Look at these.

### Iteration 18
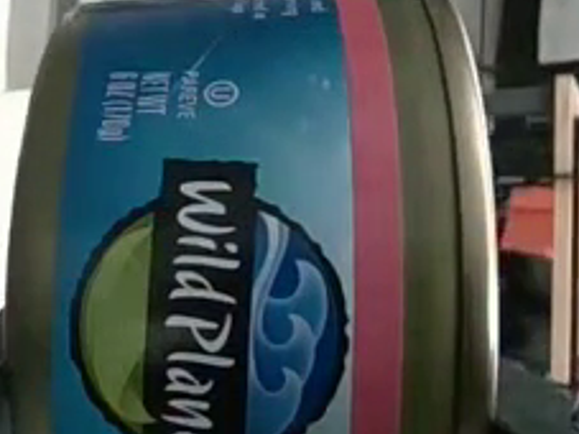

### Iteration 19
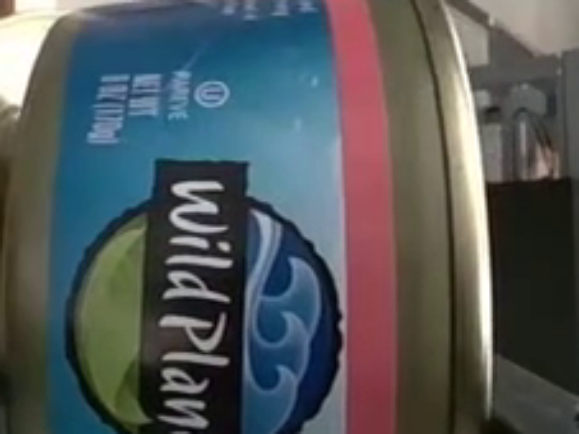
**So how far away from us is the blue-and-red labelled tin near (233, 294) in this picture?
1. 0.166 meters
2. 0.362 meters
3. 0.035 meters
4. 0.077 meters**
4

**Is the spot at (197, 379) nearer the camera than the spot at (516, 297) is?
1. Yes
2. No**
1

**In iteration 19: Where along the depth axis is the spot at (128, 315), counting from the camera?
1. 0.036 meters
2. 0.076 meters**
2

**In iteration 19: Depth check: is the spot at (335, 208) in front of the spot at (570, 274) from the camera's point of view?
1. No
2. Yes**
2

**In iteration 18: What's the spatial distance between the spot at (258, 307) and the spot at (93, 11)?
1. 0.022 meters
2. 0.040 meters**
2

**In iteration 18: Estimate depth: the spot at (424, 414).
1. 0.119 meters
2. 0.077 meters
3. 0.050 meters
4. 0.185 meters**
2

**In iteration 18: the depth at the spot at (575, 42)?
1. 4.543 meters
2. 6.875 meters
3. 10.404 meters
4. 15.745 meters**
1

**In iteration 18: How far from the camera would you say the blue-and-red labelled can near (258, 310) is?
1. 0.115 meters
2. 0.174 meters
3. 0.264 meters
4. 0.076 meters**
4

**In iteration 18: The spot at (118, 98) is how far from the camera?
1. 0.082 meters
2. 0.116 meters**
1

